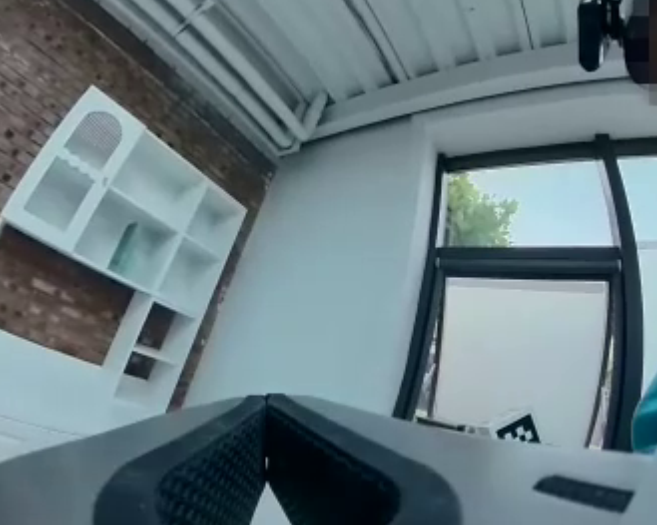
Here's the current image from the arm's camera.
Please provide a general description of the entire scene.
The photo shows the upper part of a room, seen at a tilt from behind a dark, closed gripper. A white shelving unit stands against a brick wall on the left, and a dark-framed window on the right shows green foliage and sky. Pipes run along the pale ceiling overhead.
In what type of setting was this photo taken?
It was taken indoors, in a room with pale and brick walls and an exposed ceiling.
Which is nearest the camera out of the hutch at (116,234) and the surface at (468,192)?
The hutch at (116,234), I think.
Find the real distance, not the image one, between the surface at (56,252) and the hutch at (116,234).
0.30m
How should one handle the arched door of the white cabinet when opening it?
One should pull it open gently and avoid pressing on its panel.
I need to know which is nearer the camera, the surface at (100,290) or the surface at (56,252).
Should be the surface at (56,252).
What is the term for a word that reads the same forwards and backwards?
Such a word is called a palindrome.
